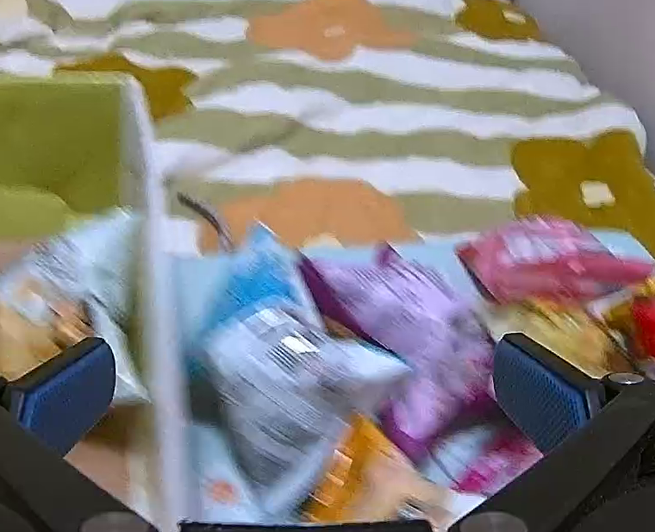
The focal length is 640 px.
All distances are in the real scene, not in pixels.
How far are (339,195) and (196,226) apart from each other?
18.6cm

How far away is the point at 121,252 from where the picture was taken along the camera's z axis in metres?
0.337

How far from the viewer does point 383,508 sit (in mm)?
277

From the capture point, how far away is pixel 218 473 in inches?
13.72

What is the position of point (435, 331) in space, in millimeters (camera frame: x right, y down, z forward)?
(58, 36, 343)

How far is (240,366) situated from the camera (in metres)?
0.312

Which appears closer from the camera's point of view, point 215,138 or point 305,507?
point 305,507

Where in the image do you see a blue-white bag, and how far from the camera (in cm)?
(272, 358), 31.4 cm

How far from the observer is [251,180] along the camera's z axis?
0.783 metres

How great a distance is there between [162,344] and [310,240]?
479 millimetres

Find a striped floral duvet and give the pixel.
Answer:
(358, 82)

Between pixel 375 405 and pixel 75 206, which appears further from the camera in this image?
pixel 75 206

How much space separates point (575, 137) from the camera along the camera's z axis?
93.4 centimetres

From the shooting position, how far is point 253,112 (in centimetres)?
85.1

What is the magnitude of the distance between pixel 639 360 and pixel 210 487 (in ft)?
0.831

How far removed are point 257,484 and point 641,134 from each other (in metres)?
0.904

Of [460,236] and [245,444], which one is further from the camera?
[460,236]

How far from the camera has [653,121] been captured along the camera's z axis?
1.130 m

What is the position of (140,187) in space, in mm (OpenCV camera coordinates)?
(-100, -41, 334)
